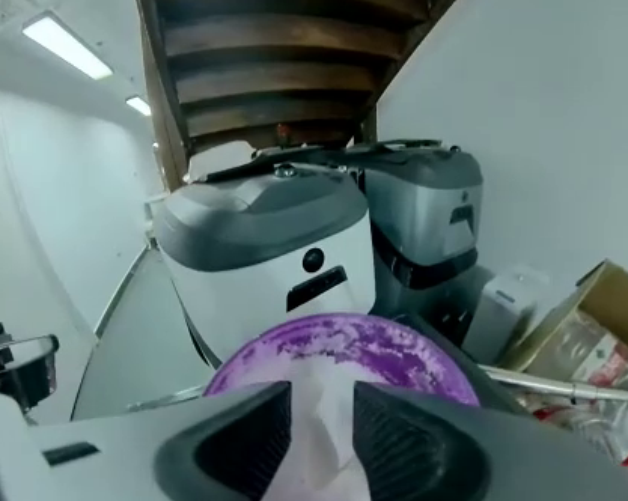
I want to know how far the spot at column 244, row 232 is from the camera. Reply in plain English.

Looking through the camera, the spot at column 244, row 232 is about 37.8 centimetres away.

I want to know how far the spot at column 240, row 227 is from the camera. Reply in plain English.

Looking through the camera, the spot at column 240, row 227 is about 37.5 centimetres away.

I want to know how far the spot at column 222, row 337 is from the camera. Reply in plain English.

Looking through the camera, the spot at column 222, row 337 is about 43.2 centimetres away.

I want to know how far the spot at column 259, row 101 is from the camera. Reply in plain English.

Looking through the camera, the spot at column 259, row 101 is about 125.3 centimetres away.

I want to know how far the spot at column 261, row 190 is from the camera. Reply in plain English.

Looking through the camera, the spot at column 261, row 190 is about 38.9 centimetres away.

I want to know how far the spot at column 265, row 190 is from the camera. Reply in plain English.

Looking through the camera, the spot at column 265, row 190 is about 38.9 centimetres away.

